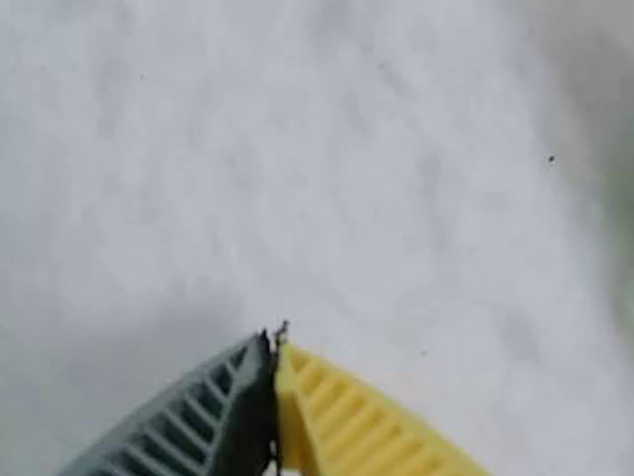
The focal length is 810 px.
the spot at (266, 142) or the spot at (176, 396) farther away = spot at (266, 142)
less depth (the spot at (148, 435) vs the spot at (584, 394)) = spot at (148, 435)
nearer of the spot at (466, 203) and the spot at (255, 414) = spot at (255, 414)
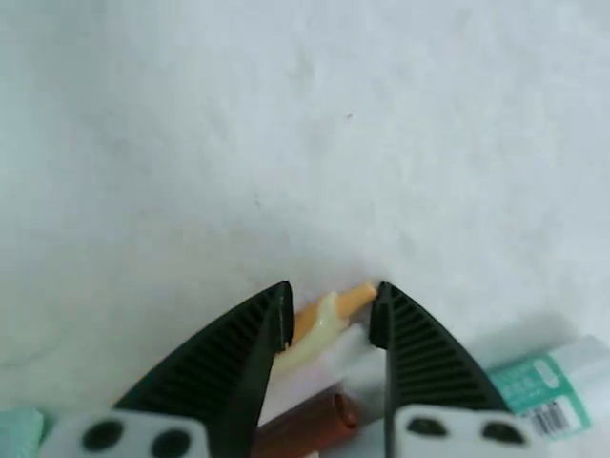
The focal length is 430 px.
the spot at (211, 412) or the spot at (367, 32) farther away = spot at (367, 32)
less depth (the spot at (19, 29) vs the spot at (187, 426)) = spot at (187, 426)
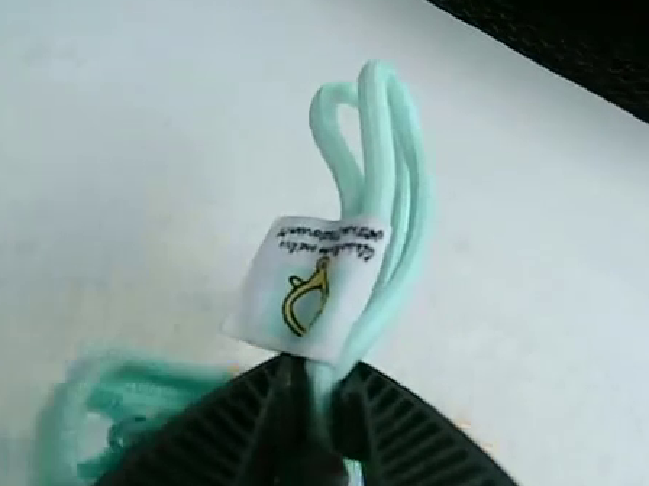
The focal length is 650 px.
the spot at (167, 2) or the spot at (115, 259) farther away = spot at (167, 2)
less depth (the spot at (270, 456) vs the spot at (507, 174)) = spot at (270, 456)
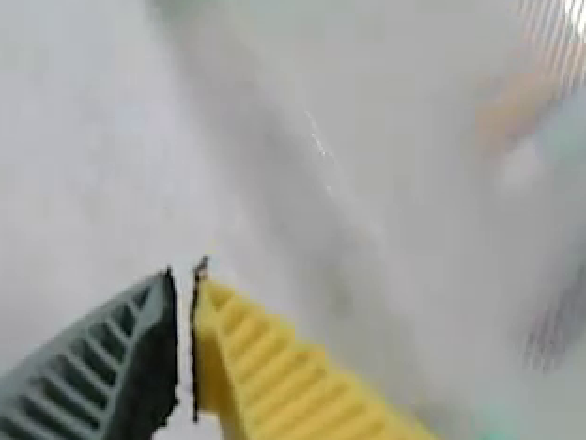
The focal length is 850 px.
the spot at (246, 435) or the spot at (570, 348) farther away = spot at (570, 348)
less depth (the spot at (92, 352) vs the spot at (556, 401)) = spot at (92, 352)
